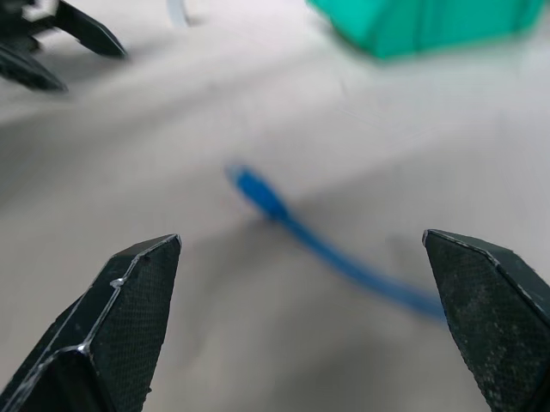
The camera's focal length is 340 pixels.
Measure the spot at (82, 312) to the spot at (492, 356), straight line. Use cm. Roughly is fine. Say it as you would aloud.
Eight centimetres
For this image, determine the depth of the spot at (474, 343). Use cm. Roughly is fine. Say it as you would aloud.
Seven centimetres
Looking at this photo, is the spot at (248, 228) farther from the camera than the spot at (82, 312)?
Yes
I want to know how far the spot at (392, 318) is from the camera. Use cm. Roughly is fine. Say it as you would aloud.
Ten centimetres
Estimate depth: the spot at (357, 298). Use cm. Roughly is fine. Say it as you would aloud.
Eleven centimetres
